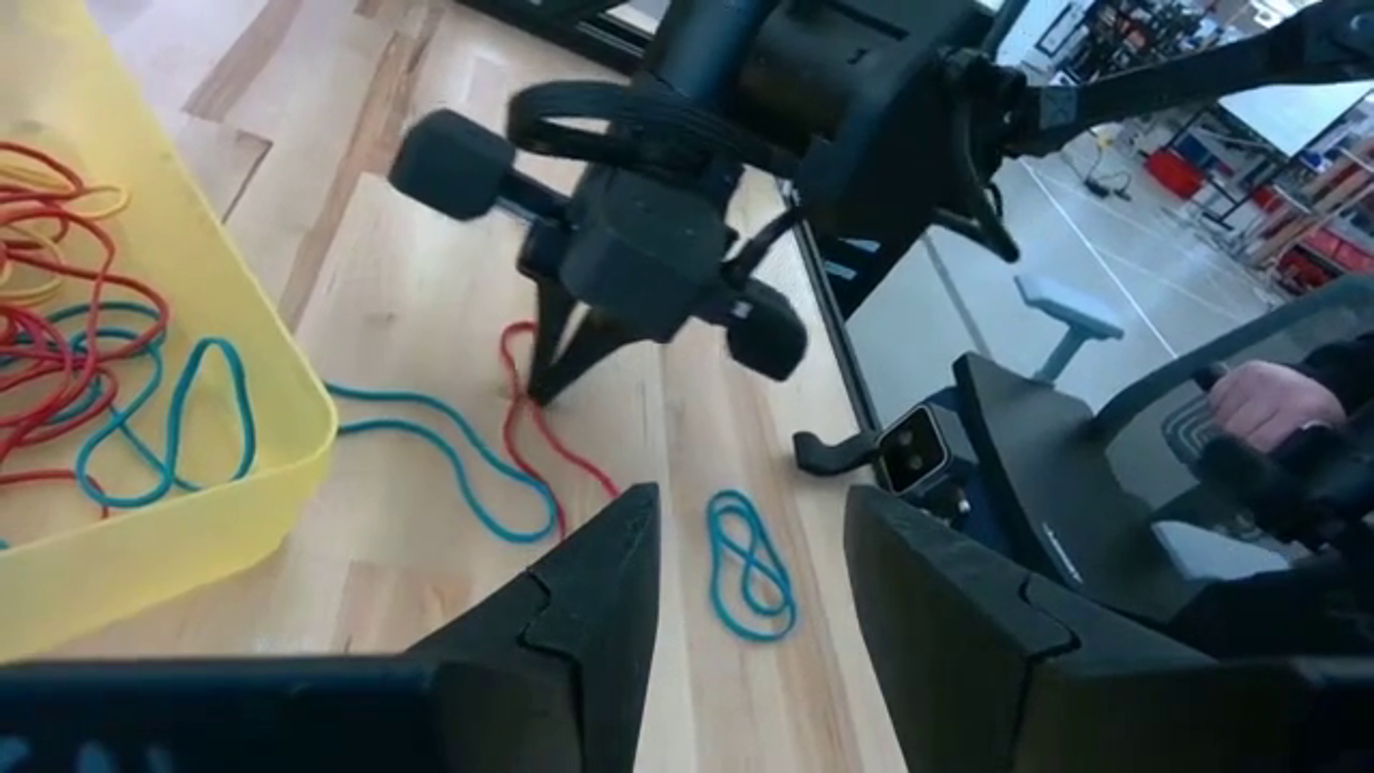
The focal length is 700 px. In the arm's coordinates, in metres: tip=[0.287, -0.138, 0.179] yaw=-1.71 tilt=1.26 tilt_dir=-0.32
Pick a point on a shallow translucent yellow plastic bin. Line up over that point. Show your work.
Shallow translucent yellow plastic bin: at (82, 576)
Where the gripper would land: below the picture
Error right in the picture ≈ -0.113 m
Error up in the picture ≈ 0.032 m
Picture right, in the arm's axes = (cos(yaw), sin(yaw)) = (cos(-1.71), sin(-1.71)) = (-0.139, -0.990)
Picture up, in the arm's axes = (-sin(yaw), cos(yaw)) = (0.990, -0.139)
Move = error right * picture right + error up * picture up = -0.113 * (-0.139, -0.990) + 0.032 * (0.990, -0.139) = (0.047, 0.107) m
Goal = tip + move = (0.287, -0.138) + (0.047, 0.107) = (0.334, -0.031) m
Distance to move = sqrt(0.047^2 + 0.107^2) = 0.117 m
Lined up to begin with (within 0.02 m)? 0.117 >= 0.02, so no
